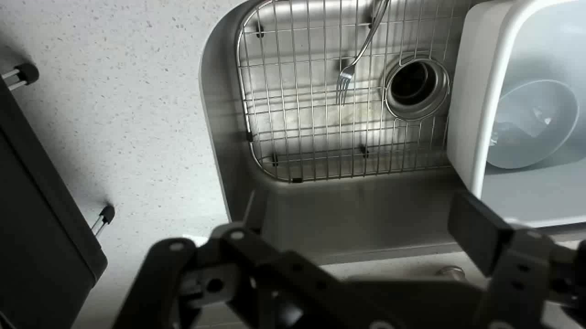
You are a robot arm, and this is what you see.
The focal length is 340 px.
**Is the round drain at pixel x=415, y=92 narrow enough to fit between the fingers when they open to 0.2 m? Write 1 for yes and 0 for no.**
1

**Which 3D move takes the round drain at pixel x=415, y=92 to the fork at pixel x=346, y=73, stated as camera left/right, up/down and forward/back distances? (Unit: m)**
0.139 m to the left, 0.025 m up and 0.039 m back

